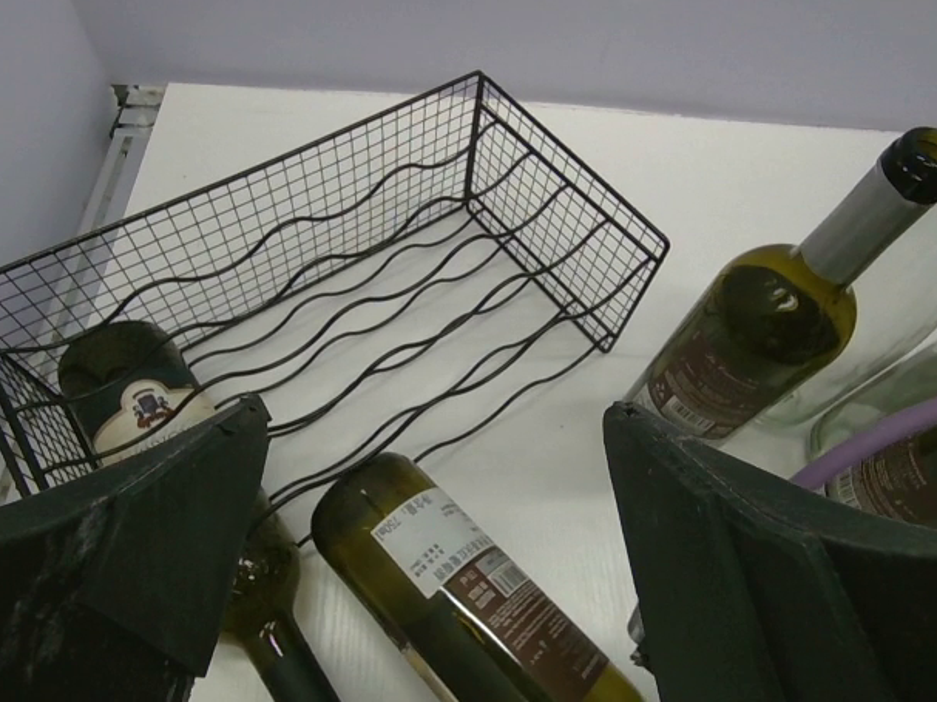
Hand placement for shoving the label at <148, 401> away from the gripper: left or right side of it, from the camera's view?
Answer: right
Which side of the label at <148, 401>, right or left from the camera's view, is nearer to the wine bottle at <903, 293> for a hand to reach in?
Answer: right
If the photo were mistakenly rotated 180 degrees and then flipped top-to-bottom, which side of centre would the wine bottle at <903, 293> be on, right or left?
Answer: left
